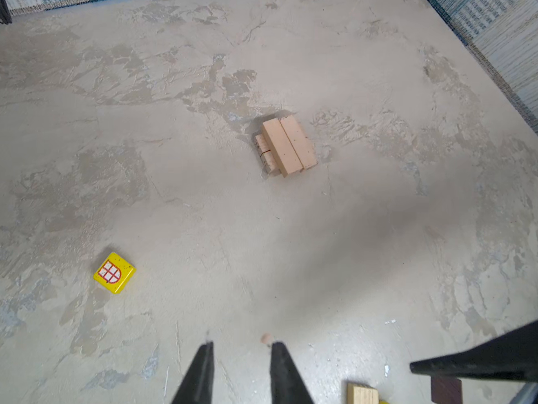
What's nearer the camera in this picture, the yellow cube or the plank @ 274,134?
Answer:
the yellow cube
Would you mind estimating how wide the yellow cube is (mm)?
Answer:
~30 mm
